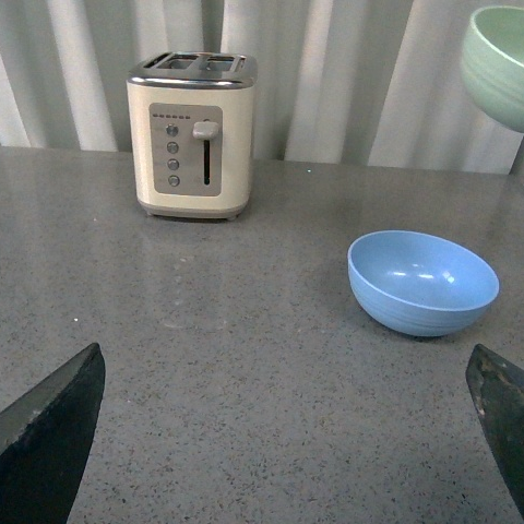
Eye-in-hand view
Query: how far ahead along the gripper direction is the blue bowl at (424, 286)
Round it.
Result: I'd say 30 centimeters.
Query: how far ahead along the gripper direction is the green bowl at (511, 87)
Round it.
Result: I'd say 23 centimeters.
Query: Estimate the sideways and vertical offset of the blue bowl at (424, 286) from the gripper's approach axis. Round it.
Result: To center the blue bowl at (424, 286) on the tool axis, the gripper moves 18 centimeters right and 17 centimeters down.
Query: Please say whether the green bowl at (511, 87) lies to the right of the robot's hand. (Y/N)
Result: Y.
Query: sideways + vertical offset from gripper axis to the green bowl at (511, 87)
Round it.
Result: It's 17 centimeters right and 3 centimeters up in the gripper's frame.
